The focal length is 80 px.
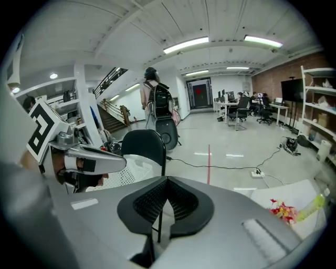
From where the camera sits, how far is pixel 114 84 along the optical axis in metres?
3.451

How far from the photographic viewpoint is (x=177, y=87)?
358.7cm

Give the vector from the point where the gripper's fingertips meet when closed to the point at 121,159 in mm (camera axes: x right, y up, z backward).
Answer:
(-80, 11, -27)

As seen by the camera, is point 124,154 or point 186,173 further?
point 186,173

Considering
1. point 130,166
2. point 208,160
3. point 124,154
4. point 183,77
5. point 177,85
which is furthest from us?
point 183,77

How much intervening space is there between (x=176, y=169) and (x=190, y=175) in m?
0.243

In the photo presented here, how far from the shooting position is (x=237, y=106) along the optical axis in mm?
1932

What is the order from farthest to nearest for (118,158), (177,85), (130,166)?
(177,85)
(130,166)
(118,158)

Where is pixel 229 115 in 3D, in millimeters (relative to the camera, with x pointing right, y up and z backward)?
(1871, 662, -2047)

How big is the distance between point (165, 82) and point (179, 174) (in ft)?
13.876

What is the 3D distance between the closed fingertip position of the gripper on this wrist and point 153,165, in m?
0.349

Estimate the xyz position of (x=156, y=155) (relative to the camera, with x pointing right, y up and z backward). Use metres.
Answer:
(-0.064, -0.105, -0.434)

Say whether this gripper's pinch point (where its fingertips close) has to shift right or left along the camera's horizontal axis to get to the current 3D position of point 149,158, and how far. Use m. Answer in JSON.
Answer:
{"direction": "left", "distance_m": 0.108}

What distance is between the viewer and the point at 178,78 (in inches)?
144.69

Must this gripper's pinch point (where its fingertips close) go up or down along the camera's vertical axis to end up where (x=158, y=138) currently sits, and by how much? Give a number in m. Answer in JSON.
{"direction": "up", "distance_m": 0.044}

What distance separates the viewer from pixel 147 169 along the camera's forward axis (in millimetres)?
432

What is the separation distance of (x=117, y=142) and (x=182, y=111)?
3.505m

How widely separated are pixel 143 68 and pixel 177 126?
2.892 meters

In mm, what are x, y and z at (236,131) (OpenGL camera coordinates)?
(1975, 168, -1881)

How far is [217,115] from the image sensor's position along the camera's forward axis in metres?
4.161

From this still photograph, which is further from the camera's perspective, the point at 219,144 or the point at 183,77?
the point at 183,77

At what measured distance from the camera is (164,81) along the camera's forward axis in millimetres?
3643

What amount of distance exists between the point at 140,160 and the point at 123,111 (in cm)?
447.3

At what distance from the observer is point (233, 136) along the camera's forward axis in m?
1.659

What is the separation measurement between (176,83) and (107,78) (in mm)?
4331

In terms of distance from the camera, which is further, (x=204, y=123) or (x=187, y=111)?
(x=187, y=111)

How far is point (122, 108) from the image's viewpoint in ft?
12.842
